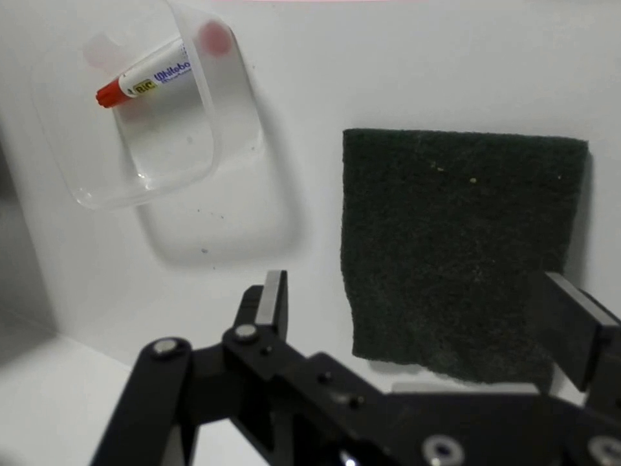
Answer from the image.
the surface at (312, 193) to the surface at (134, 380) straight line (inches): 8
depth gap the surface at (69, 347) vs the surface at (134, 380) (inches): 18
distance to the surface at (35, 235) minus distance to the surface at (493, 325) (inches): 12
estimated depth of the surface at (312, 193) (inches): 12
